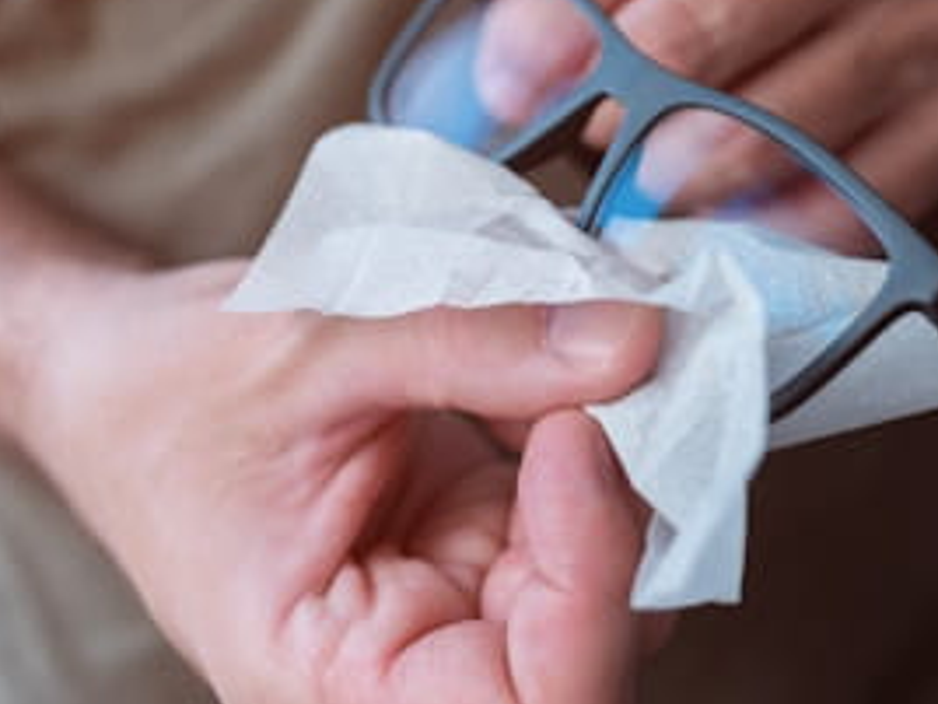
What's the end-to-end length of the blue-tinted lens at (729, 183) in m? Just the number. 0.056
Based on this photo, what's the distance between the eyeglasses at (715, 166) and the blue-tinted lens at (729, 183) in m? Just the number. 0.005
